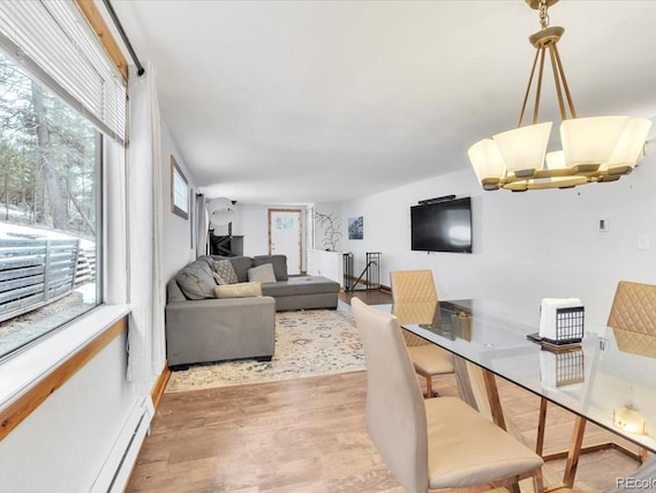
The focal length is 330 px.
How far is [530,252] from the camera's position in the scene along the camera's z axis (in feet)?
12.5

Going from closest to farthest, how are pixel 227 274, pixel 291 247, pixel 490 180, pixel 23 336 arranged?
1. pixel 23 336
2. pixel 490 180
3. pixel 227 274
4. pixel 291 247

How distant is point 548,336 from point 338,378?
1645 mm

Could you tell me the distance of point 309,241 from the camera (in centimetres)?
988

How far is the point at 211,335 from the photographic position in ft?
9.56

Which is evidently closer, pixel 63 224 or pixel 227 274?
pixel 63 224

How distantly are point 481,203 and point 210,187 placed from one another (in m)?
4.66

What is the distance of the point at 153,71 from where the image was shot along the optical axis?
5.62ft

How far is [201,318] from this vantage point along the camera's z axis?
2.87 metres

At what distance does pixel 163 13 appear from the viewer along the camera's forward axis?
138 centimetres

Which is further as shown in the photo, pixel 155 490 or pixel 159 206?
pixel 159 206

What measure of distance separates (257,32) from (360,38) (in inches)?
18.8

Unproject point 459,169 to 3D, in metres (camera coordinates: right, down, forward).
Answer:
(1.85, -1.09, 4.71)

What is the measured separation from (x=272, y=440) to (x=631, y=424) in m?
1.61

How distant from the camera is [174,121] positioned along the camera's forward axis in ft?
8.91

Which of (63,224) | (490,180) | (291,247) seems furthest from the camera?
(291,247)

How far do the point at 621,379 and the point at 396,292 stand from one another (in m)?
1.45

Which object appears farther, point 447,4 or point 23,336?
point 447,4

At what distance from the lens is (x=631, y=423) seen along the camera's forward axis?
3.12 ft

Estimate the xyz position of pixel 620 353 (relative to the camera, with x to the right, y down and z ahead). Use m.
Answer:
(1.28, 0.47, 1.48)

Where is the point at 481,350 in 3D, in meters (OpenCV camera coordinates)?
(0.70, 0.47, 1.52)

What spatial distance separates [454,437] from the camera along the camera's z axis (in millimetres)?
1185

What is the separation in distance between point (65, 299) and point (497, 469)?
67.6 inches
